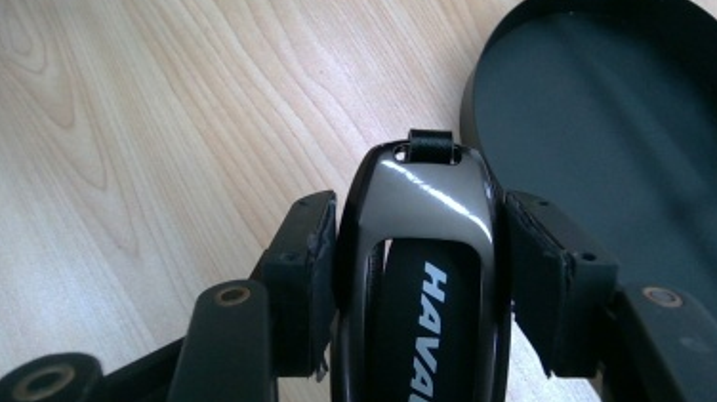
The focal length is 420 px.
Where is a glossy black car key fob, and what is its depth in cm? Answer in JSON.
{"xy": [420, 258], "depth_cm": 8.4}
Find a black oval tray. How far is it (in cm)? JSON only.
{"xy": [639, 134], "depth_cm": 23.5}
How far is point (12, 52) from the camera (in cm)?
22.5
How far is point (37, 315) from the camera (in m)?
0.199
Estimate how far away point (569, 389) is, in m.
0.205
